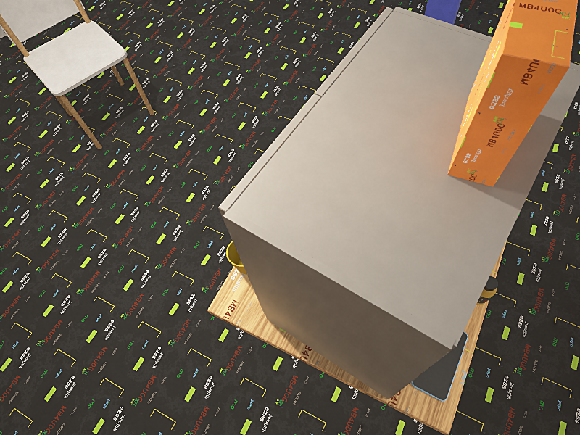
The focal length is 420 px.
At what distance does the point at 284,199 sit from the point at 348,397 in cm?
144.6

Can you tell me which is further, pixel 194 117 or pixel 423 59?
pixel 194 117

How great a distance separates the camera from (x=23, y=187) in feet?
7.902

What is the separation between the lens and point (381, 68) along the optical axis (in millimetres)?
658

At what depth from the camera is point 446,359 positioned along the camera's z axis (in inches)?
35.30

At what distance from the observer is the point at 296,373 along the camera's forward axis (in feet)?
5.922

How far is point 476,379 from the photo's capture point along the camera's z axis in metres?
1.744

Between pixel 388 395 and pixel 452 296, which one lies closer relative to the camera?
pixel 452 296

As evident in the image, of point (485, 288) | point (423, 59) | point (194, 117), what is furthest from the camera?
point (194, 117)

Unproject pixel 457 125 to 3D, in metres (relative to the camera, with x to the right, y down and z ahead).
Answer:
(0.238, -0.130, 0.592)

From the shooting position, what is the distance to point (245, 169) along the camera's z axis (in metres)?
2.361

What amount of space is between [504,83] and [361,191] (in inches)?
8.17

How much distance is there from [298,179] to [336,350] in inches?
15.22

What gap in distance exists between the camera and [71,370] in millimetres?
1880

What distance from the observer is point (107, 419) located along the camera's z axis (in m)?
1.768

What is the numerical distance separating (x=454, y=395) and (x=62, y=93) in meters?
2.200

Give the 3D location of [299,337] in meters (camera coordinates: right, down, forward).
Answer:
(0.021, 0.262, 0.911)

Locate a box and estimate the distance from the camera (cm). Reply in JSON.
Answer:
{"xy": [513, 85], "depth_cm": 40.7}
